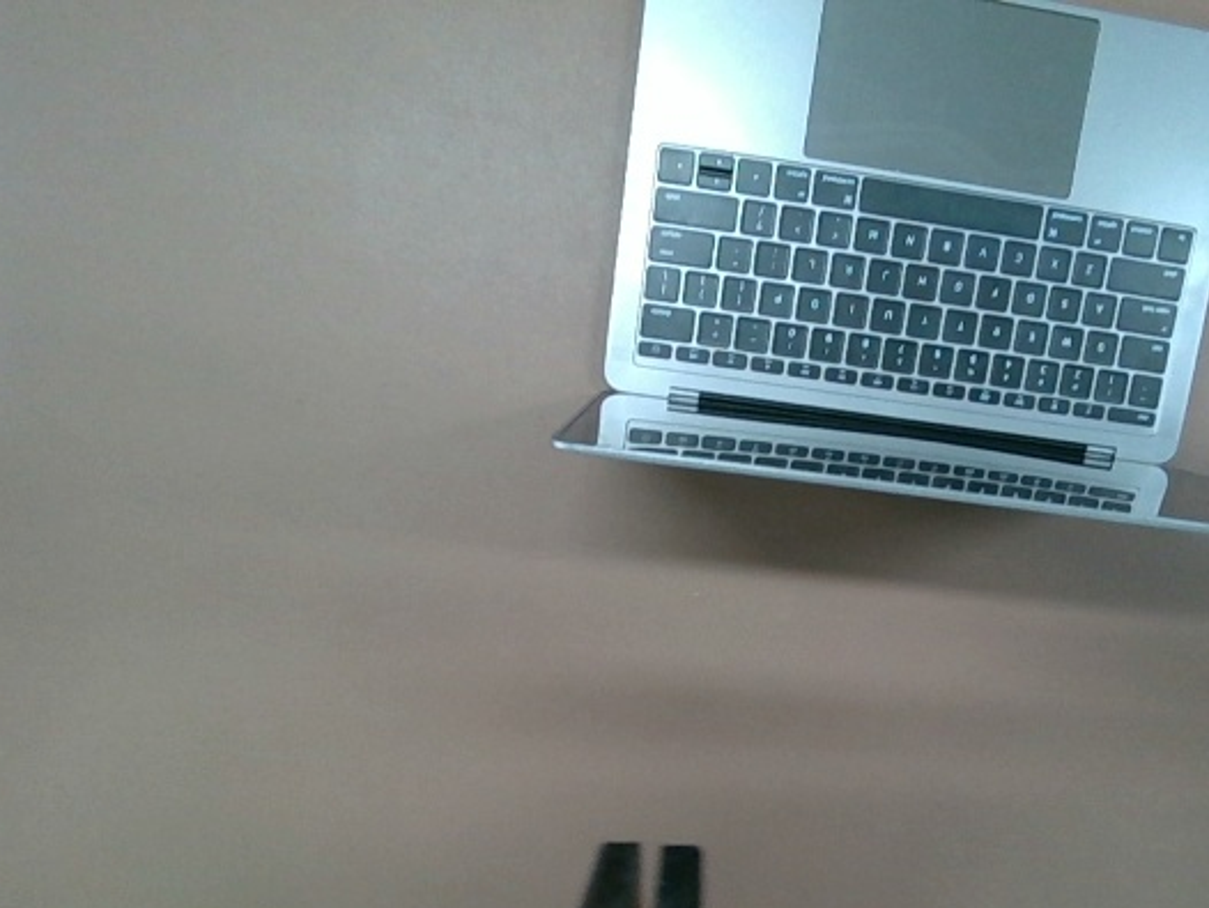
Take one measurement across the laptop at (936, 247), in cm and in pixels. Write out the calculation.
Physical span ≈ 30.0 cm
Edges: (627, 190), (1208, 298)
Span in pixels = √((1208 − 627)² + (298 − 190)²) = 591 px
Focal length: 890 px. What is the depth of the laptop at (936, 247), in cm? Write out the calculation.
Depth = focal length × physical span ÷ span in pixels = 890 × 30.0 ÷ 591 = 45.2 cm
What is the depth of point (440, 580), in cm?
46.2
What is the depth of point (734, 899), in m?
0.501
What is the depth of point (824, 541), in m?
0.470
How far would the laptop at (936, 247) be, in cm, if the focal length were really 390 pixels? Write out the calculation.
Depth = focal length × physical span ÷ span in pixels = 390 × 30.0 ÷ 591 = 19.8 cm
